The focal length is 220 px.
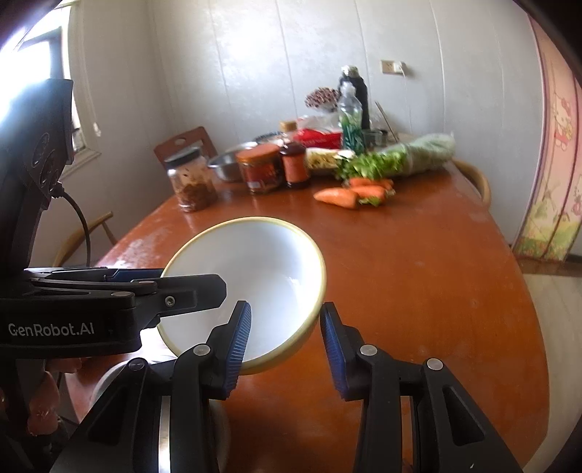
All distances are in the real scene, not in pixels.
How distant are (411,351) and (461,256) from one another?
181mm

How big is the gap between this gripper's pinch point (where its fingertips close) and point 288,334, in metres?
0.017

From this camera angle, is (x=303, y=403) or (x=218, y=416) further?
(x=303, y=403)

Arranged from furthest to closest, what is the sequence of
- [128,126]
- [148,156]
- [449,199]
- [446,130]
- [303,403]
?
1. [148,156]
2. [128,126]
3. [446,130]
4. [449,199]
5. [303,403]

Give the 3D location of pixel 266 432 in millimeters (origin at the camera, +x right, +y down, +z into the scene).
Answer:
(-18, 159, 146)

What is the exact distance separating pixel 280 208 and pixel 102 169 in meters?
1.110

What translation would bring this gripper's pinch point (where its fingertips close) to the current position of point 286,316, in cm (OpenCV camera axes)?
(-0.2, 0.8, 1.6)

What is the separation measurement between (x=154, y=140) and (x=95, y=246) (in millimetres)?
760

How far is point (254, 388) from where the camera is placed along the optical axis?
0.182 meters

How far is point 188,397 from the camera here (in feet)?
0.172

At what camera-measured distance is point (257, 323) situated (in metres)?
0.147

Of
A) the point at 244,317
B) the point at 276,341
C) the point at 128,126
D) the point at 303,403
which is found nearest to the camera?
the point at 244,317

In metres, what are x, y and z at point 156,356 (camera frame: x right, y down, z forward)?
(-0.158, 0.131, 0.215)

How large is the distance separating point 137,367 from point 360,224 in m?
0.355

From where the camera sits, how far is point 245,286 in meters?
0.168

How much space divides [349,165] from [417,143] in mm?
220

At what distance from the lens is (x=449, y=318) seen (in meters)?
0.197

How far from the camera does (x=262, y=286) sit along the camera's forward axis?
0.167 metres

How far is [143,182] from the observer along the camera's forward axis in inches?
44.60

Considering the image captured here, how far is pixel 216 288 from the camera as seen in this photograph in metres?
0.119

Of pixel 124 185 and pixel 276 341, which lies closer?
pixel 276 341

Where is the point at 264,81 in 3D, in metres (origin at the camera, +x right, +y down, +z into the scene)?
(-0.121, -0.907, 0.966)

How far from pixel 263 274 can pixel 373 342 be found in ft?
0.431

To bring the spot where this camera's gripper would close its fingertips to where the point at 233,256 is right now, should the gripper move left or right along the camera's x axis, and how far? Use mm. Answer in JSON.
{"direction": "left", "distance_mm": 44}

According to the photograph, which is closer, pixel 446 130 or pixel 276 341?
pixel 276 341

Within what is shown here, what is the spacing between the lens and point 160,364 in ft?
0.231

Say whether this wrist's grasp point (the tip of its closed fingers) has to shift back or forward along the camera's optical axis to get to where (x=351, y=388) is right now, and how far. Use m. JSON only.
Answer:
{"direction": "back", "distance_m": 0.065}
